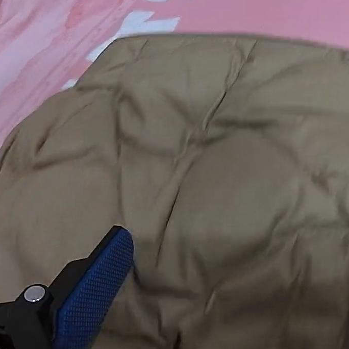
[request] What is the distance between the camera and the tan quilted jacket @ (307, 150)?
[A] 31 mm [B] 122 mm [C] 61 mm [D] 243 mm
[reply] [B] 122 mm
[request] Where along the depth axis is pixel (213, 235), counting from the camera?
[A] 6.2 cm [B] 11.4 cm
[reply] [B] 11.4 cm
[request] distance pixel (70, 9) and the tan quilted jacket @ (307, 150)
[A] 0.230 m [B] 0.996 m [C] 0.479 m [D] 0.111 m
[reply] [C] 0.479 m
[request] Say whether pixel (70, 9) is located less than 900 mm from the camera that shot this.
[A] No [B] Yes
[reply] [B] Yes
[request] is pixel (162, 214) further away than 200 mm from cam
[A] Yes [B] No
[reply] [B] No
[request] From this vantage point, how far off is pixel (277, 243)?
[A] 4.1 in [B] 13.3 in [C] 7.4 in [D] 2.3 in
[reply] [A] 4.1 in
